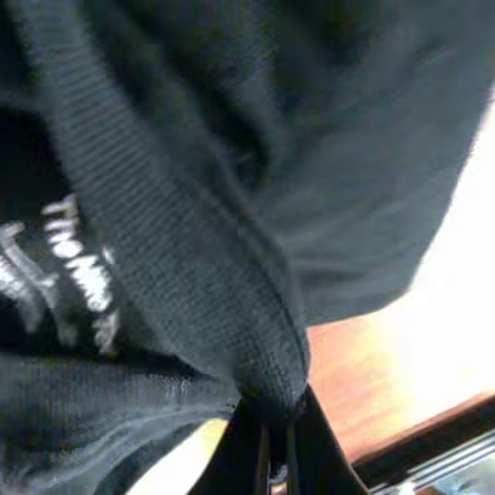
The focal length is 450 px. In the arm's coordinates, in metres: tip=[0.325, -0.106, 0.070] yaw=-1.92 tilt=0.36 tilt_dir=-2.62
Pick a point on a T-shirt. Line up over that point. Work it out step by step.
T-shirt: at (149, 173)
Where the gripper would land: (216, 196)
Error right in the image ≈ -0.020 m
Error up in the image ≈ 0.029 m
Image right, in the arm's axes = (cos(yaw), sin(yaw)) = (cos(-1.92), sin(-1.92)) = (-0.342, -0.940)
Image up, in the arm's axes = (-sin(yaw), cos(yaw)) = (0.940, -0.342)
Move = error right × image right + error up × image up = -0.020 × (-0.342, -0.940) + 0.029 × (0.940, -0.342) = (0.034, 0.009) m
Target = tip + move = (0.325, -0.106) + (0.034, 0.009) = (0.359, -0.097) m
Length of the move = √(0.034² + 0.009²) = 0.035 m
Lined up to begin with (within 0.02 m)? 0.035 ≥ 0.02, so no
